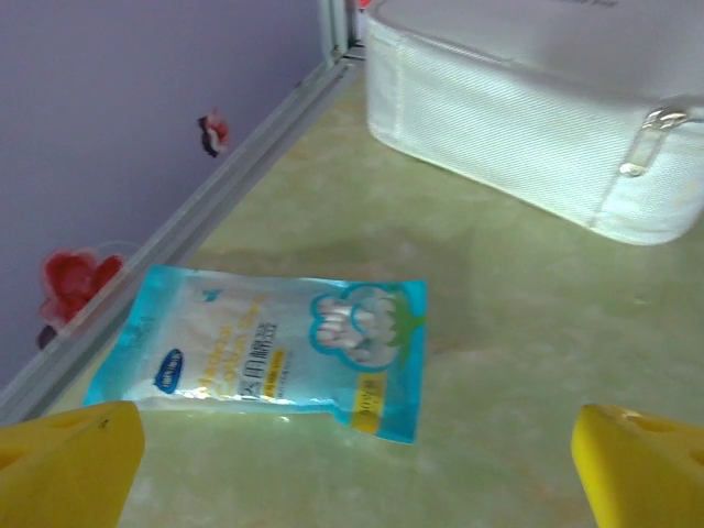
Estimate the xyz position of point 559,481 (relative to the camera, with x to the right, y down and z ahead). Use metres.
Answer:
(0.093, 0.098, 0.192)

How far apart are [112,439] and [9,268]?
0.807 ft

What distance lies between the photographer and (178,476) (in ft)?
0.67

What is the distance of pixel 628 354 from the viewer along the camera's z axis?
8.96 inches

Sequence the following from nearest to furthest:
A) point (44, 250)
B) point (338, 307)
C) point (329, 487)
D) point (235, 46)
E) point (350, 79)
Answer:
1. point (329, 487)
2. point (338, 307)
3. point (44, 250)
4. point (235, 46)
5. point (350, 79)

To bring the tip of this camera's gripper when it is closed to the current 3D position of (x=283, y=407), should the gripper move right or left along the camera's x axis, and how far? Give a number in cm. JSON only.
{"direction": "left", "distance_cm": 3.4}

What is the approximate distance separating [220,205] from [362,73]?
208 mm

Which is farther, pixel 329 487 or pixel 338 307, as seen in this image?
pixel 338 307

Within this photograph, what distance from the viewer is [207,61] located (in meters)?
0.36

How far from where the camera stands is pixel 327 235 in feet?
0.97

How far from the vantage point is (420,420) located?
213 millimetres

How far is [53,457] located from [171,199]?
32.9 cm

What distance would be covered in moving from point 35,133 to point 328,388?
231mm

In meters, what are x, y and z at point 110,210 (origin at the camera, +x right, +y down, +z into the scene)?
(-0.179, -0.039, 0.318)

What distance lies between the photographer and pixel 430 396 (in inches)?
8.70

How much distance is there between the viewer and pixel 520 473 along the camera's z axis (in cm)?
19.5

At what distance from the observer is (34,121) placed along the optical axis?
0.837 ft

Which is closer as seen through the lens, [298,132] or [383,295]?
[383,295]

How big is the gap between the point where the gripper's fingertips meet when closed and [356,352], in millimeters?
125

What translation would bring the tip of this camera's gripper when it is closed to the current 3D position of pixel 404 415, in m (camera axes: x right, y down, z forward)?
(0.023, 0.040, 0.104)

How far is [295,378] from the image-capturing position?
0.698 ft

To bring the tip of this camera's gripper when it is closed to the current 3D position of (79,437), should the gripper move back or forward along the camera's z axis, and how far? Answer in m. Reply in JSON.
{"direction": "back", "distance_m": 0.020}

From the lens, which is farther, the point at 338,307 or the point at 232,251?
the point at 232,251

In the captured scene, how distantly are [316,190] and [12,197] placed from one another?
190 mm

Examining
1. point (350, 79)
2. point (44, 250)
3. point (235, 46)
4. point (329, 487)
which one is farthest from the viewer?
point (350, 79)

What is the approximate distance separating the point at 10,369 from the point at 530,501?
0.31 m

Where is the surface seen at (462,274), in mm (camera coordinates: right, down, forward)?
(68, 7, 268)
